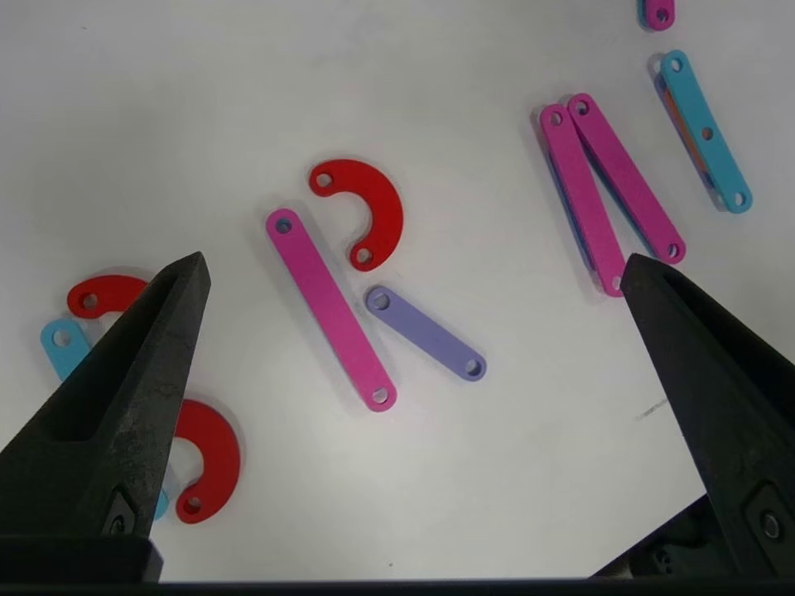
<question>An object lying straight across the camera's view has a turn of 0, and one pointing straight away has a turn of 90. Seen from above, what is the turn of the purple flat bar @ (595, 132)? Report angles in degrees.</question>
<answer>52°</answer>
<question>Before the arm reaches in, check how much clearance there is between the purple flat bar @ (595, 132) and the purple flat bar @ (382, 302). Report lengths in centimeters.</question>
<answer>13 cm</answer>
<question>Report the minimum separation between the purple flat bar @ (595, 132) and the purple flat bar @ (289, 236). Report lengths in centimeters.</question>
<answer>18 cm</answer>
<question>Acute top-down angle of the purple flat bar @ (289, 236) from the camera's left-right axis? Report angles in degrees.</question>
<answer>61°</answer>
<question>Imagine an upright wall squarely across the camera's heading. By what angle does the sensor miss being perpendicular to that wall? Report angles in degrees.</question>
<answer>13°</answer>
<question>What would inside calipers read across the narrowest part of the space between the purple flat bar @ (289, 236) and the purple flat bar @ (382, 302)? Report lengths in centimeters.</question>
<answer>1 cm</answer>
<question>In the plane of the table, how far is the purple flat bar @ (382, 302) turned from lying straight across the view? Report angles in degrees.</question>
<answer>36°</answer>
